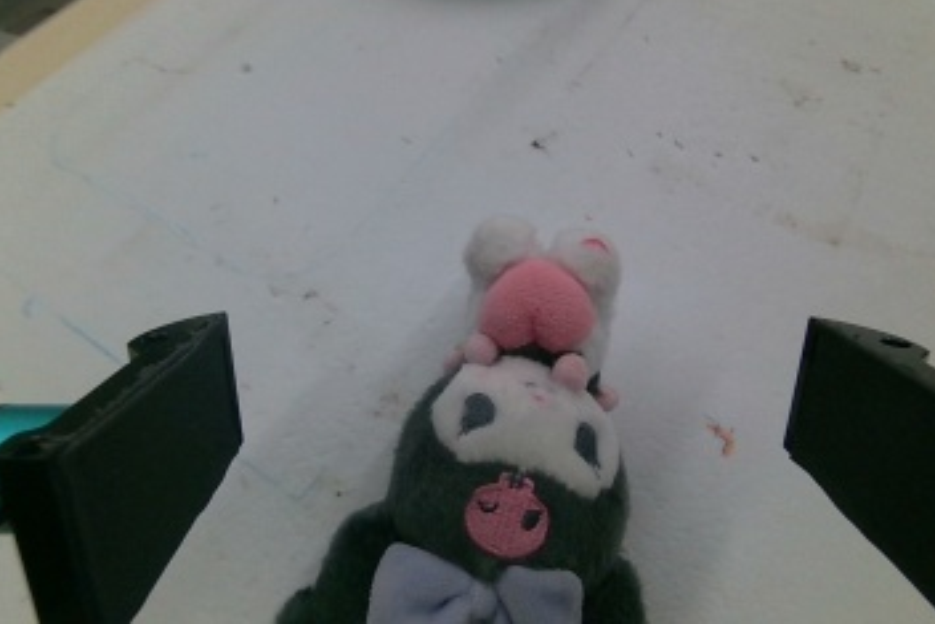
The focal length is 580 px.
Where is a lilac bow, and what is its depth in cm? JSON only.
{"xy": [423, 590], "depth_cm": 12.8}
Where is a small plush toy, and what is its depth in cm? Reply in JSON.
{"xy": [487, 540], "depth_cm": 13.0}
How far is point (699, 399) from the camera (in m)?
0.190
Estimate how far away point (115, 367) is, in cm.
21.4
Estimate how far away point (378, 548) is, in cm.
14.1
